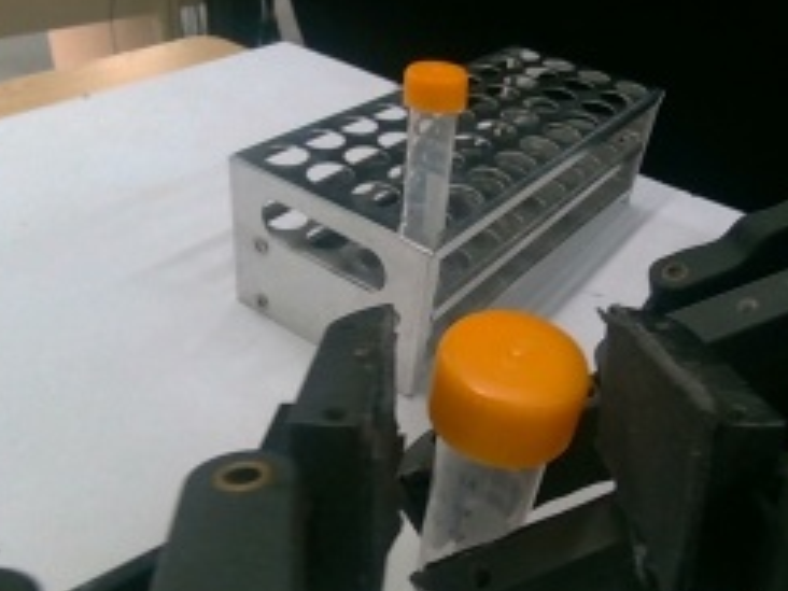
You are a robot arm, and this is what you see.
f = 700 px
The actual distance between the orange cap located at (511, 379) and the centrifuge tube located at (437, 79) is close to 16.6 cm.
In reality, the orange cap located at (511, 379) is 2.1 cm wide.
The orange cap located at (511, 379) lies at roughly 9.1 cm from the camera.
